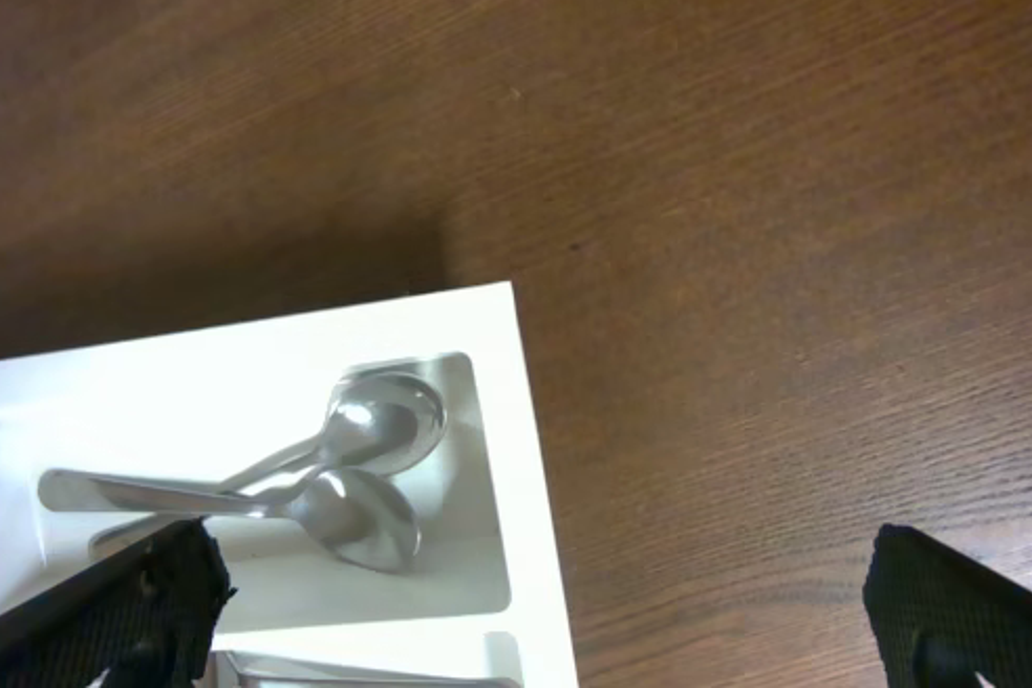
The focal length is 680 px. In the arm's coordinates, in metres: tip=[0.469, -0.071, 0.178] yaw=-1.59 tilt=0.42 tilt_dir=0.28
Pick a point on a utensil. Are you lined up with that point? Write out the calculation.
Utensil: at (382, 433)
Going straight down, the gripper lands at: (598, 383)
Gap right in the image ≈ -0.085 m
Gap up in the image ≈ -0.020 m
Image right, in the arm's axes = (cos(yaw), sin(yaw)) = (cos(-1.59), sin(-1.59)) = (-0.019, -1.000)
Image up, in the arm's axes = (-sin(yaw), cos(yaw)) = (1.000, -0.019)
Move = gap right × image right + gap up × image up = -0.085 × (-0.019, -1.000) + (-0.020) × (1.000, -0.019) = (-0.018, 0.085) m
Target = tip + move = (0.469, -0.071) + (-0.018, 0.085) = (0.451, 0.014) m
Length of the move = √((-0.018)² + 0.085²) = 0.087 m
Lined up (within 0.02 m)? 0.087 ≥ 0.02, so no
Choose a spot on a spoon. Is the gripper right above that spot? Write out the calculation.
Spoon: at (345, 502)
Going straight down, the gripper lands at: (598, 383)
Gap right in the image ≈ -0.102 m
Gap up in the image ≈ -0.049 m
Image right, in the arm's axes = (cos(yaw), sin(yaw)) = (cos(-1.59), sin(-1.59)) = (-0.019, -1.000)
Image up, in the arm's axes = (-sin(yaw), cos(yaw)) = (1.000, -0.019)
Move = gap right × image right + gap up × image up = -0.102 × (-0.019, -1.000) + (-0.049) × (1.000, -0.019) = (-0.047, 0.103) m
Target = tip + move = (0.469, -0.071) + (-0.047, 0.103) = (0.422, 0.032) m
Length of the move = √((-0.047)² + 0.103²) = 0.113 m
Lined up (within 0.02 m)? 0.113 ≥ 0.02, so no
